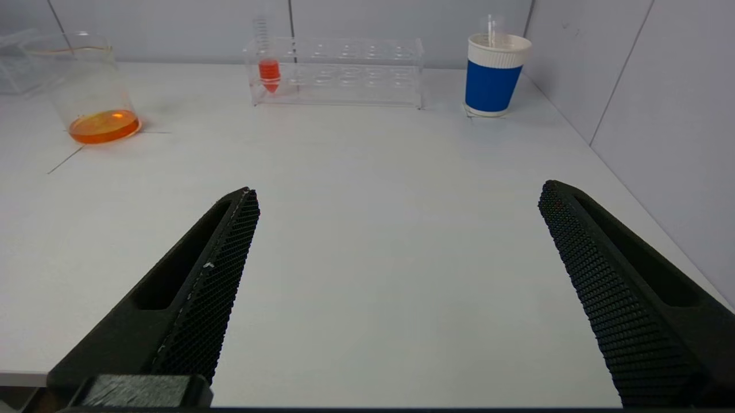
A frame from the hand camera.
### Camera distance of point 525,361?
8.9 in

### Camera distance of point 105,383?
2.4 in

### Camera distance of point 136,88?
22.3 in

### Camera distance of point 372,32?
25.2 in

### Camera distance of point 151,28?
25.2 in

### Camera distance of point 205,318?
3.3 in

